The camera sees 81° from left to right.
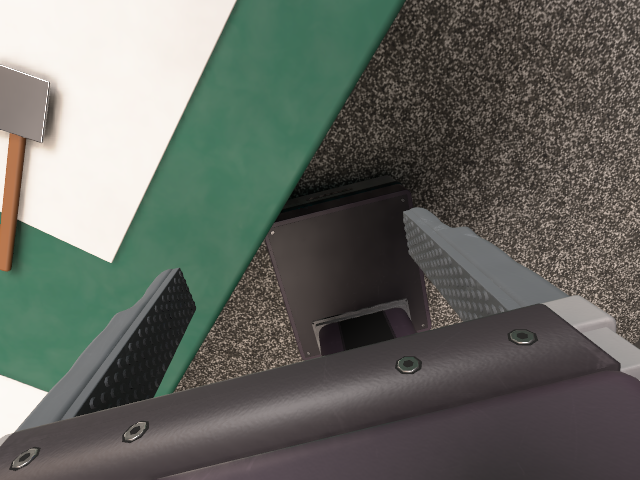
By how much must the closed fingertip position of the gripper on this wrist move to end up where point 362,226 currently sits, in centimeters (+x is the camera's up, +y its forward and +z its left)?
(4.5, 77.7, -12.1)

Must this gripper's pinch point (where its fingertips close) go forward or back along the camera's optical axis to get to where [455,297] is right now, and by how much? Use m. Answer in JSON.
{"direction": "back", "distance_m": 0.054}

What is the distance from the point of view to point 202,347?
132.9 centimetres

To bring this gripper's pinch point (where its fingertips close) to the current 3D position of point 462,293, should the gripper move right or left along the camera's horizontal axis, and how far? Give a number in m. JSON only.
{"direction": "right", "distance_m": 0.058}

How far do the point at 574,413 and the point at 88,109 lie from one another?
44.1cm

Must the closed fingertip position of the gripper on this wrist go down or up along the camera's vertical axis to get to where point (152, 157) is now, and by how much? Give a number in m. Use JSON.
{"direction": "up", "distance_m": 0.096}

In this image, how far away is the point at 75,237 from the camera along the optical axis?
0.411 metres

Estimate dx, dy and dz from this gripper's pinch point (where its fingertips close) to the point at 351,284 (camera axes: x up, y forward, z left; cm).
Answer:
(-11.1, 83.1, -9.7)

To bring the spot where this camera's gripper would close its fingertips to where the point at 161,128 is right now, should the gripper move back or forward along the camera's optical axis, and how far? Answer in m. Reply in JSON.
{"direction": "forward", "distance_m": 0.195}

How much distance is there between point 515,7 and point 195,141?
1.079 m

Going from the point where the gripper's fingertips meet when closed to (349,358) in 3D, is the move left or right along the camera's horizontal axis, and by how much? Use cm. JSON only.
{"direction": "right", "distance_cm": 1.7}

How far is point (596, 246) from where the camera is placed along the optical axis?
51.45 inches

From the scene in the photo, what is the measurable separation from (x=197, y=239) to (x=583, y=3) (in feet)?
4.140

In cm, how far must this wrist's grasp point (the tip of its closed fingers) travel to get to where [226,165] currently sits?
24.9

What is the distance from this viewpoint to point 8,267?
1.347ft

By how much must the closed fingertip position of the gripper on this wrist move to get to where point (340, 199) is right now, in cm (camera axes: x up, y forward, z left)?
(11.9, 81.2, -6.6)

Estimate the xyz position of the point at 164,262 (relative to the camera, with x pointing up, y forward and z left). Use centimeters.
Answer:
(-2.6, 43.2, 18.0)

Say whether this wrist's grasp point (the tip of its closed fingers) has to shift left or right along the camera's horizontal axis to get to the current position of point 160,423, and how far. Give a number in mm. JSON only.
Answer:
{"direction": "left", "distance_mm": 17}

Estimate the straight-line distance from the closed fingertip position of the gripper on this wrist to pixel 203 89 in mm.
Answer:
269

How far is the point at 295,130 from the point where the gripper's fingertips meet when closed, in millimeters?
243
